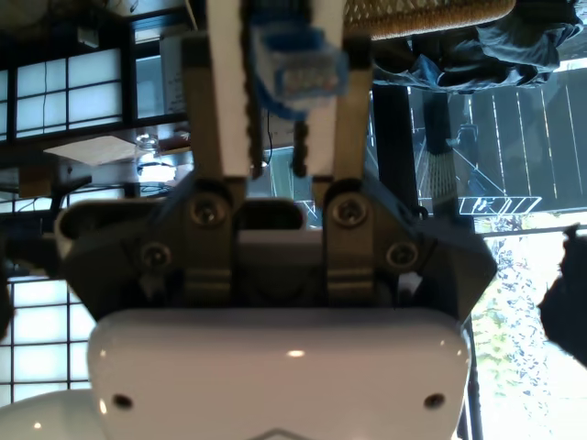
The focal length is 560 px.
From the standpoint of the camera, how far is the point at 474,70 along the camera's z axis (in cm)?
187.1

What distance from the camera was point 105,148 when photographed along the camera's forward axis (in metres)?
1.81

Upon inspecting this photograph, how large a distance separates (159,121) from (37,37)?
1.31 meters

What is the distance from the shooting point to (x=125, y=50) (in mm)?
2464

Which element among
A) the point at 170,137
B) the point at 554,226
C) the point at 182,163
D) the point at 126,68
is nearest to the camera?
the point at 170,137

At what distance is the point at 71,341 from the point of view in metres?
2.46

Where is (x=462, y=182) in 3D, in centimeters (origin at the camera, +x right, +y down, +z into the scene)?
(85.5, -20.4, 279.6)

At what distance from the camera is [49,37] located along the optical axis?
8.344 ft

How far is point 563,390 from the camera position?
9.013 ft

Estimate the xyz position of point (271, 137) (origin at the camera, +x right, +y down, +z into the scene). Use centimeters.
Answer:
(-8.1, -35.9, 233.6)

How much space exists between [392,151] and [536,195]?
0.79 m

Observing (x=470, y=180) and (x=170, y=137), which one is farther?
(x=470, y=180)

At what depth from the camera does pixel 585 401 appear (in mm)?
2724

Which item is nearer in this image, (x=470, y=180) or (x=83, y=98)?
(x=83, y=98)

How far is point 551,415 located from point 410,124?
5.188ft

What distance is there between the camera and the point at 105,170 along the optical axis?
6.787 ft

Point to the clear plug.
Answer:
[299, 69]

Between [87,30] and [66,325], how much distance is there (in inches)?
50.12
